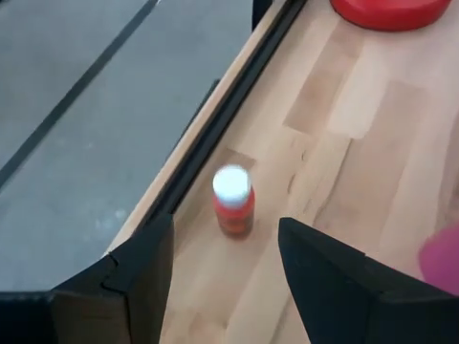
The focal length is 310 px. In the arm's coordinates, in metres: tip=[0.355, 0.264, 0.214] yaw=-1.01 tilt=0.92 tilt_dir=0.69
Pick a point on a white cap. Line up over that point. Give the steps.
White cap: at (231, 200)
Where the gripper would land: (248, 312)
Error right in the picture: about -0.002 m
Error up in the picture: about 0.059 m
Picture right, in the arm's axes = (cos(yaw), sin(yaw)) = (cos(-1.01), sin(-1.01)) = (0.532, -0.847)
Picture up, in the arm's axes = (-sin(yaw), cos(yaw)) = (0.847, 0.532)
Move = error right * picture right + error up * picture up = -0.002 * (0.532, -0.847) + 0.059 * (0.847, 0.532) = (0.049, 0.033) m
Target = tip + move = (0.355, 0.264) + (0.049, 0.033) = (0.404, 0.297) m
Distance to move = sqrt(0.049^2 + 0.033^2) = 0.059 m
Already lined up (within 0.02 m)? 0.059 >= 0.02, so no
